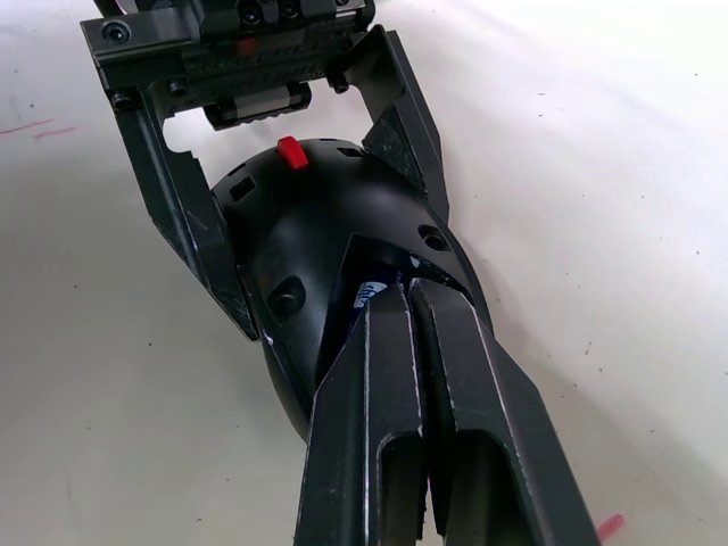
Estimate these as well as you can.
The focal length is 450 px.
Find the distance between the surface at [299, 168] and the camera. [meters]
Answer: Estimated at 0.132 m.
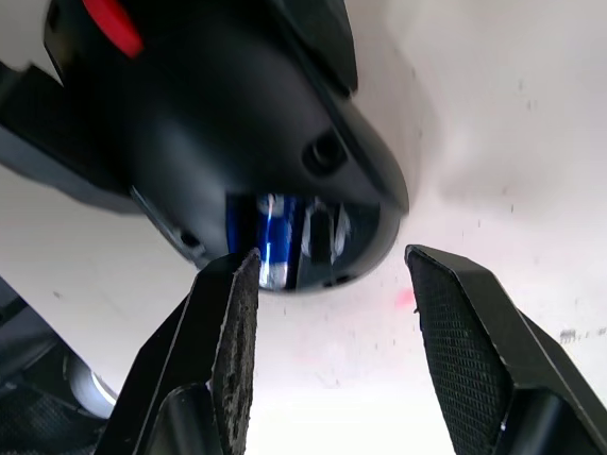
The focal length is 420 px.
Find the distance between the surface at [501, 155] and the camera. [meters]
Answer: Estimated at 0.120 m.
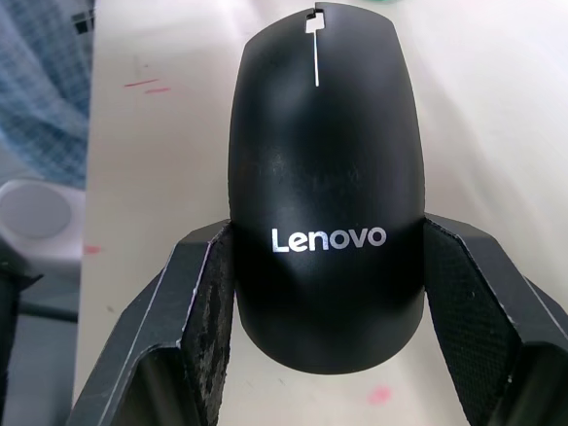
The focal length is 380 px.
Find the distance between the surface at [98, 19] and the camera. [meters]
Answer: Estimated at 0.293 m.
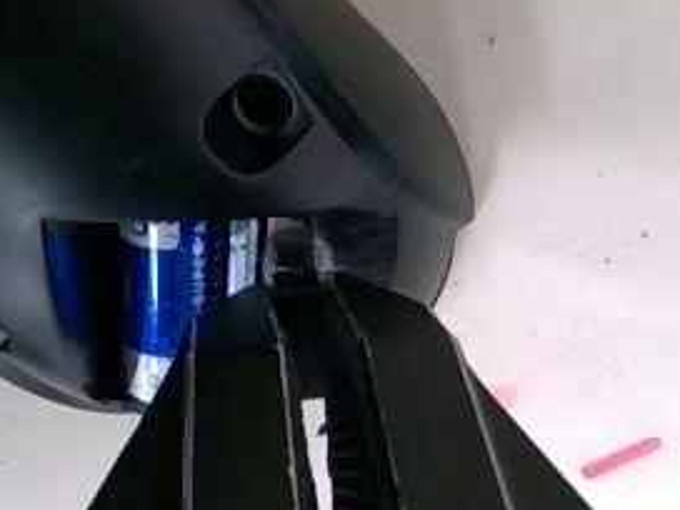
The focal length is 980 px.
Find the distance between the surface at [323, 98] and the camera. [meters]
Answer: Estimated at 0.099 m.
